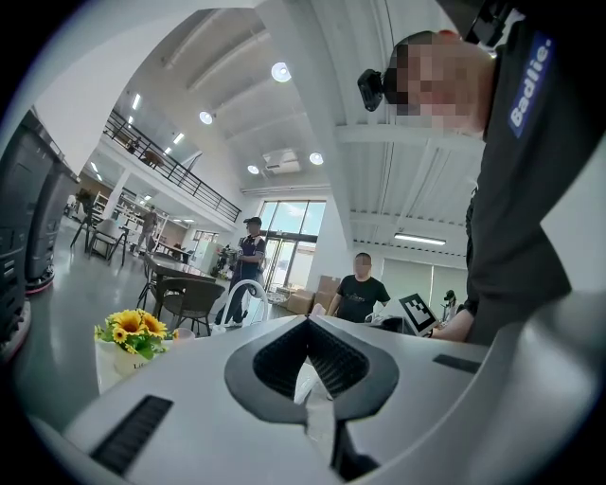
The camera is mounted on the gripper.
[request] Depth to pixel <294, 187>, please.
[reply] 5709 mm
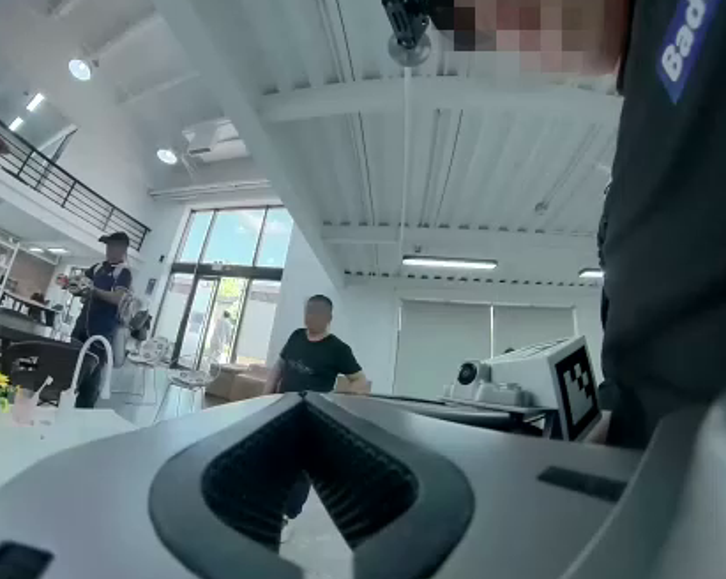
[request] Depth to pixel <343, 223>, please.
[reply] 3299 mm
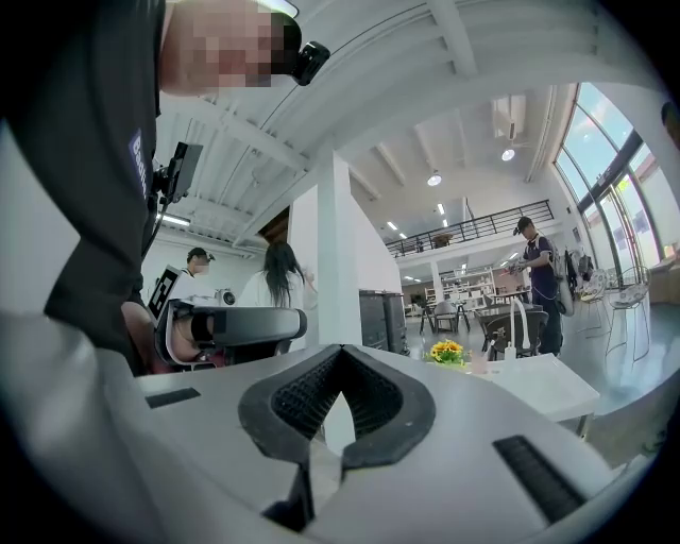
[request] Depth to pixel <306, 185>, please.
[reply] 1828 mm
